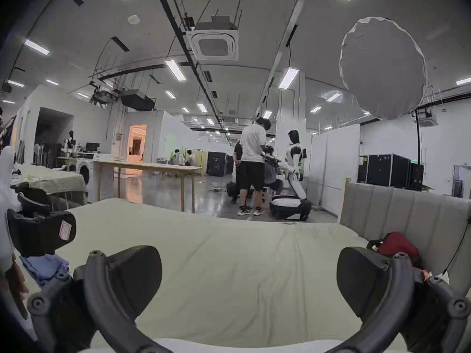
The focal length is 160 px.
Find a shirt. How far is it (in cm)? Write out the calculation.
Position in the image: (254, 135)
Edges: (251, 161), (254, 123)
Apparent span = sqrt((254 - 251)**2 + (161 - 123)**2) = 38 px
True span ~ 63.9 cm
Distance from the camera = focal length * true span / apparent span = 160 * 63.9 / 38 = 269.1 cm
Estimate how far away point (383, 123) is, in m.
5.41
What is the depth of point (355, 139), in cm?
234.1
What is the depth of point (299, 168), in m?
2.67
